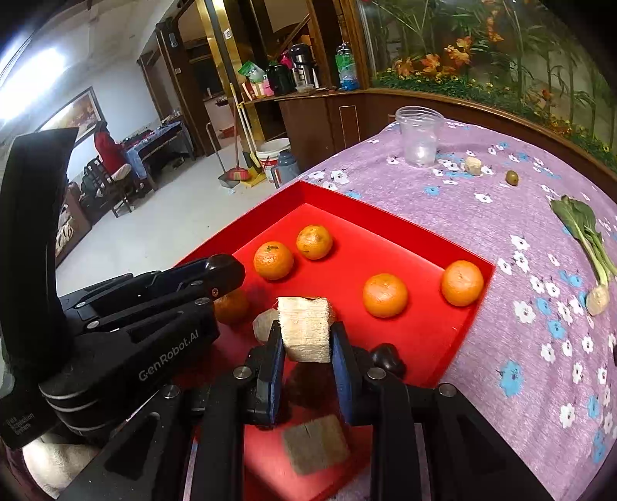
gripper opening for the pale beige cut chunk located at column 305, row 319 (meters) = 0.02
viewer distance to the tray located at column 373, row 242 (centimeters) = 23
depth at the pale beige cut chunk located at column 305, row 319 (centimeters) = 11
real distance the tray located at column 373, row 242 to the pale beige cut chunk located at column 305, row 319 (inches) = 6
